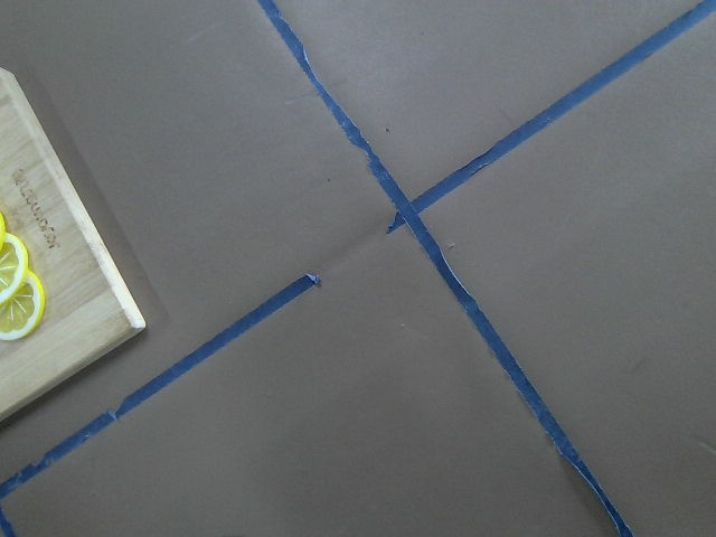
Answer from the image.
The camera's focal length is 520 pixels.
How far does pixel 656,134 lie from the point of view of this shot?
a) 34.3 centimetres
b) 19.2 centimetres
a

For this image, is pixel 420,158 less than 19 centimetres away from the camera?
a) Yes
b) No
b

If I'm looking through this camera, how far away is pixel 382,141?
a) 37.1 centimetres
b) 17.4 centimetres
a

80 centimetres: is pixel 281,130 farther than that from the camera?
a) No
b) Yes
a

